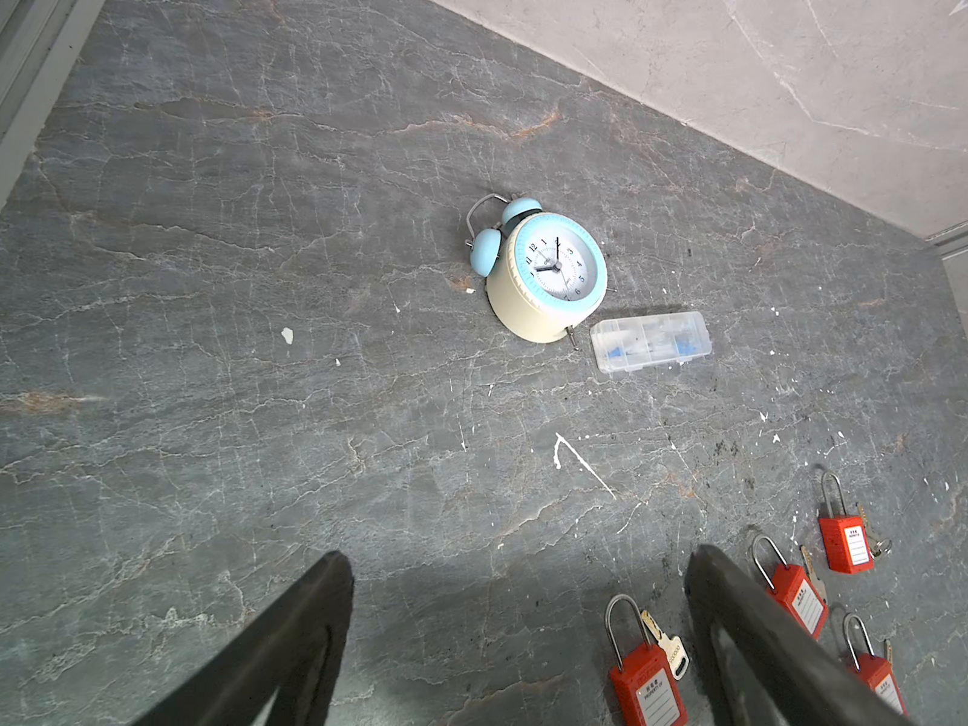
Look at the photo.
<question>How does the arm need to move the fingertips, in the gripper frame, to reach the shackle at (621, 596) (mm)? Roughly is fine.</question>
<answer>77 mm right; 207 mm down; 131 mm forward</answer>
<question>How does the arm need to move the fingertips, in the gripper frame, to reach the alarm clock (mm)? Roughly is fine.</question>
<answer>15 mm right; 8 mm up; 231 mm forward</answer>
<question>Am I to the right of the red padlock at (843, 530), meaning I should slide left?</question>
<answer>no</answer>
<question>Along the approach direction, how far is the red padlock at (843, 530) past the fingertips (mm)? Roughly is fine.</question>
<answer>around 211 mm</answer>
